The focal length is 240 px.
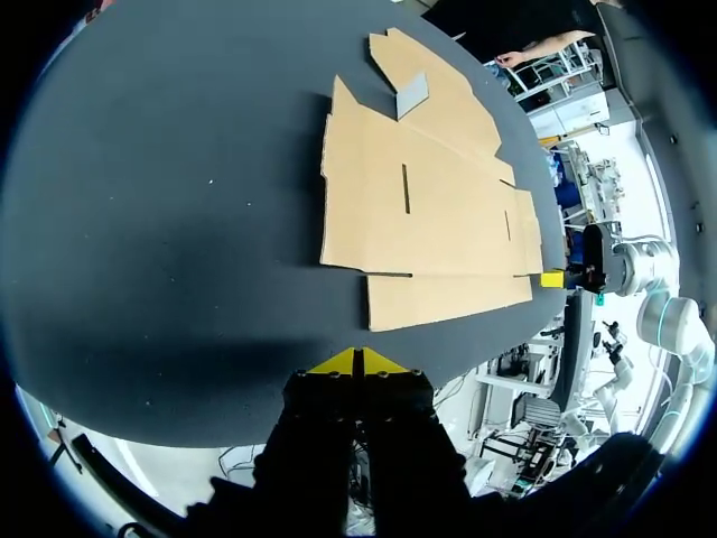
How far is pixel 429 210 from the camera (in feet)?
0.623

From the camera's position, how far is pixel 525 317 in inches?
11.61

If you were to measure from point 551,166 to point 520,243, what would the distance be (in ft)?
11.623

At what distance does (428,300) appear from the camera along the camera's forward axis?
17.8 cm

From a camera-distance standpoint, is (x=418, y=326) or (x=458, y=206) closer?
(x=418, y=326)

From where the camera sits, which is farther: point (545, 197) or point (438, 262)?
point (545, 197)

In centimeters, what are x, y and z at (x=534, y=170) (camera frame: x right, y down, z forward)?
(42.1, -22.3, 42.4)

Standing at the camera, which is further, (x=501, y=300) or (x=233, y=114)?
(x=501, y=300)

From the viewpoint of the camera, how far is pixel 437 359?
0.182m

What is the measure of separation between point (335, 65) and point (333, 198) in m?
0.145

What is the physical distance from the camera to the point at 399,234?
0.555ft

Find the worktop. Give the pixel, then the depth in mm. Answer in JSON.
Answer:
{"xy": [169, 202], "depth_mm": 94}

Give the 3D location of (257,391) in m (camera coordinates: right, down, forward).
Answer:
(-0.058, 0.072, 0.110)

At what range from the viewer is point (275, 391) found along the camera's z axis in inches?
4.54

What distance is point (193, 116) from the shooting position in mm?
100

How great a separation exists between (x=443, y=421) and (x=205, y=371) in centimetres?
167.3

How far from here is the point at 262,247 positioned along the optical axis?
4.78 inches

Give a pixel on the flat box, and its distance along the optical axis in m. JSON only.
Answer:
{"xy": [426, 214], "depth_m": 0.187}

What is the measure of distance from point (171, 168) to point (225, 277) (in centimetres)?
7.3
